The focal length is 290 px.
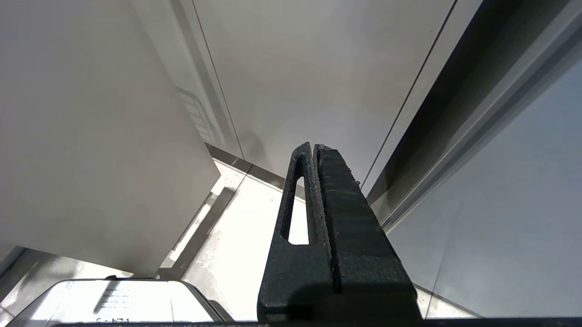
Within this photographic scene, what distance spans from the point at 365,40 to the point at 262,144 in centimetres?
37.9

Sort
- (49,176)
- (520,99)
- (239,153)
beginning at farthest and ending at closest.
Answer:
(239,153) > (49,176) > (520,99)

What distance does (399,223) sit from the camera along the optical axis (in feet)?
1.592

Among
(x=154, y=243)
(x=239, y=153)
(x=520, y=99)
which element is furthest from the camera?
(x=239, y=153)

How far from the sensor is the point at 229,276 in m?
0.760

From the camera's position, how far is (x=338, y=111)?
1.465 ft

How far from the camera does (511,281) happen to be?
431 millimetres

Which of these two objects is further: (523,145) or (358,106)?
(358,106)

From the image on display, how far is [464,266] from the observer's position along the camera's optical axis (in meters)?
0.467

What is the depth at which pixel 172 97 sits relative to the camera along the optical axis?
1.481ft

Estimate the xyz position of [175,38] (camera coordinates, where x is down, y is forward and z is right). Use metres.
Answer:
(-0.211, 0.486, -0.195)

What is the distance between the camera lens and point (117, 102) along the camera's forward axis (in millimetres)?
363

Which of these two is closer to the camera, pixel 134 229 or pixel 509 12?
pixel 509 12

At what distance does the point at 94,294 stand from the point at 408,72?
610 mm

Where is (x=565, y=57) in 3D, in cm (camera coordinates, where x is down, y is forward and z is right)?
(-6.9, 18.6, 17.6)

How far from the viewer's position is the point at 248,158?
0.767m

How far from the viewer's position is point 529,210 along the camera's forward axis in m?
0.300

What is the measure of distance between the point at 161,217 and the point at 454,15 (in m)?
0.562

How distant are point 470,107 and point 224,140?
1.894ft

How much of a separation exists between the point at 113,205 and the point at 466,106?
48.3 centimetres

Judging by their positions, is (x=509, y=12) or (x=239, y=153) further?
(x=239, y=153)

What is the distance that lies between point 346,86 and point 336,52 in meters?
0.051

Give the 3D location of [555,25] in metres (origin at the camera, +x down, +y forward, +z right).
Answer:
(-0.097, 0.202, 0.184)
